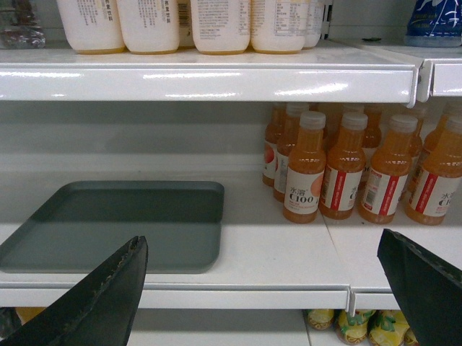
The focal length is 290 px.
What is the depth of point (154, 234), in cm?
49.4
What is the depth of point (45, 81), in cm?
25.5
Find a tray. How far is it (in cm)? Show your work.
Pixel: (175, 225)
Endpoints: (20, 227), (220, 227)
Span in the image = 220 - 20 = 200 px
Physical span ≈ 34.9 cm
Depth = focal length * physical span / span in the image = 290 * 34.9 / 200 = 50.6 cm
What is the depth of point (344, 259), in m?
0.451
